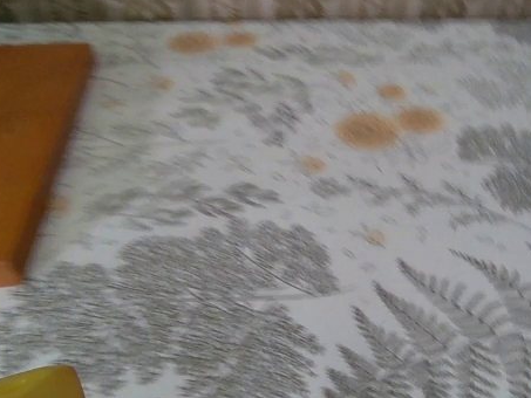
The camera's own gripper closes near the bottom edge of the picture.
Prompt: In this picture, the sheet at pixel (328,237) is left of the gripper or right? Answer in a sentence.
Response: The side of the gripper that the sheet is on is the right.

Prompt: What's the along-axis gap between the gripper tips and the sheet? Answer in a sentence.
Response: The fingertips would come level with the sheet after a forward move of 0.145 m.

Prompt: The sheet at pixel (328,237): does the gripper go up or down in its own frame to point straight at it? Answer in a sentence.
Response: To aim directly at the sheet at pixel (328,237), the end effector must shift, in its own frame, down.

